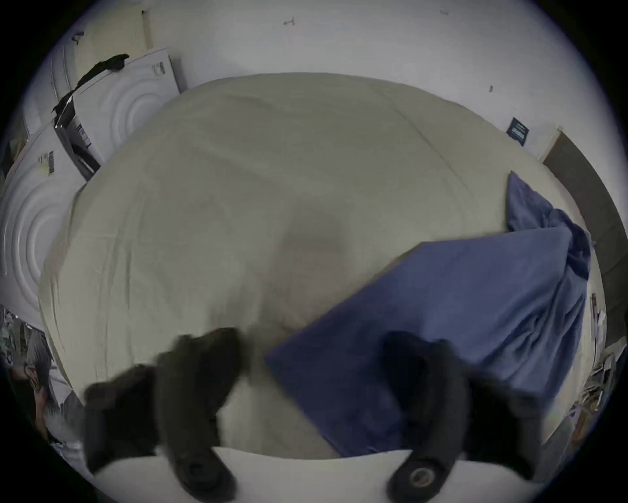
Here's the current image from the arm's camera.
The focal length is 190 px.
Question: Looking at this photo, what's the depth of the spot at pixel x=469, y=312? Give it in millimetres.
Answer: 97 mm

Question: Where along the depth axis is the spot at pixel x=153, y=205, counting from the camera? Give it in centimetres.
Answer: 14.7 cm

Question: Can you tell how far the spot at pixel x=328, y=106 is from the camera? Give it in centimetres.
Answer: 24.2 cm

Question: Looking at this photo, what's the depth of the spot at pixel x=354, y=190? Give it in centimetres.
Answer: 14.6 cm

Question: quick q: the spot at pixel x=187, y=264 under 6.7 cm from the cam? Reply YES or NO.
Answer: NO

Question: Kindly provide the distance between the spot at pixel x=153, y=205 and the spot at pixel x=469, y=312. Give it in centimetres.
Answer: 30.2 cm

